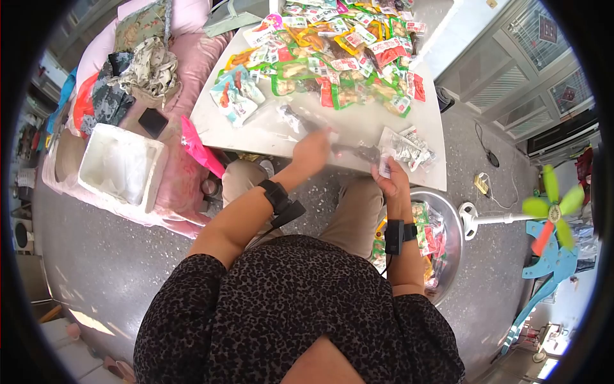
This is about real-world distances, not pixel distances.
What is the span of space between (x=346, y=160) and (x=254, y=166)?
24.5 centimetres

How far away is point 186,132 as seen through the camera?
447 millimetres

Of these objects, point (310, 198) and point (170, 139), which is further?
point (310, 198)

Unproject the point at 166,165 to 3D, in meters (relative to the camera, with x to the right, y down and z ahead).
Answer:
(-0.430, -0.081, 0.478)

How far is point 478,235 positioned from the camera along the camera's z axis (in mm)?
1002

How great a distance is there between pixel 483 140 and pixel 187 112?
202.1 centimetres

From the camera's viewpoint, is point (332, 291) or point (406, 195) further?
point (406, 195)

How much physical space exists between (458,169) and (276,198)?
1.321 meters

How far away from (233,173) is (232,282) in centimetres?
32.7

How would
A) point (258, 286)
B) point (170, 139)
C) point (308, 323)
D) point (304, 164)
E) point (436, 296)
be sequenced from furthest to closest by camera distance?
point (436, 296) → point (170, 139) → point (304, 164) → point (258, 286) → point (308, 323)

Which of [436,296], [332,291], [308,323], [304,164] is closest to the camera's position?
[308,323]

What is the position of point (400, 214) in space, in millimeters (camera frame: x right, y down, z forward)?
(197, 47, 382)

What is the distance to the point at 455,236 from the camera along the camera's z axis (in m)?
0.885

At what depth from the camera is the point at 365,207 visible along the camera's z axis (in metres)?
0.488

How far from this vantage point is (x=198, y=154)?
1.463 feet

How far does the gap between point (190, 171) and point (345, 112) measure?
539 mm

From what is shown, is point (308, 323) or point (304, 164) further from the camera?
point (304, 164)

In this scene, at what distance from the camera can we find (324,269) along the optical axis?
252 millimetres

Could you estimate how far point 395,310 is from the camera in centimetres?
19.9

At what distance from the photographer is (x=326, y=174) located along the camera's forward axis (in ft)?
3.123

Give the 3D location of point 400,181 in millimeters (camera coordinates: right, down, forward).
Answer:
(200, -23, 393)

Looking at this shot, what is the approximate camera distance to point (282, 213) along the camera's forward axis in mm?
366

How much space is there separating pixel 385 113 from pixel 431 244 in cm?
74.0
